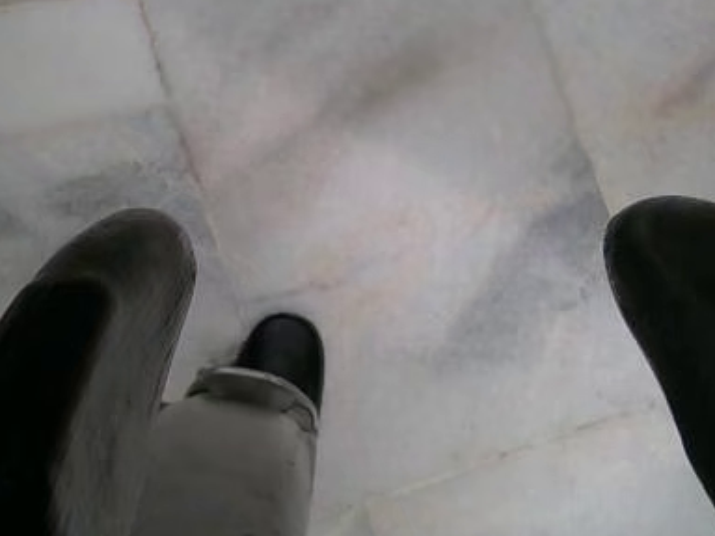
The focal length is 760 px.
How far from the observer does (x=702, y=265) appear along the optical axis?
8.8 centimetres

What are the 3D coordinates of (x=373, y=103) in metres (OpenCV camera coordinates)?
(0.013, -0.140, 0.636)

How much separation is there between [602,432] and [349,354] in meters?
0.216

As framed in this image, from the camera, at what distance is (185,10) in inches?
24.58

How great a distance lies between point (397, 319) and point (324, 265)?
0.076 metres

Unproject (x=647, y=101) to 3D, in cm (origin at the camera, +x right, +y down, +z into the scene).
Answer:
(23.9, -13.9, 64.4)

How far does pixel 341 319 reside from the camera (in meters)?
0.642

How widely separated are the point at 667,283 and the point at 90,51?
623mm

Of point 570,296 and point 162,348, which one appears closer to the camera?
point 162,348

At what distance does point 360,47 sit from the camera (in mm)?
633

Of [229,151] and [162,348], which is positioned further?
[229,151]

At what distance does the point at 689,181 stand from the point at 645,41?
0.399 feet

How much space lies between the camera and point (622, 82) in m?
0.643

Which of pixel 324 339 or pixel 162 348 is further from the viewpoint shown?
pixel 324 339

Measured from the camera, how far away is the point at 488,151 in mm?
641

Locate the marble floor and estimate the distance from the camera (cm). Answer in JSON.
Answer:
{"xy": [334, 56], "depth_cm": 63.2}

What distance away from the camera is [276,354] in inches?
23.83

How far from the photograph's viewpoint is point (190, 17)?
0.625m
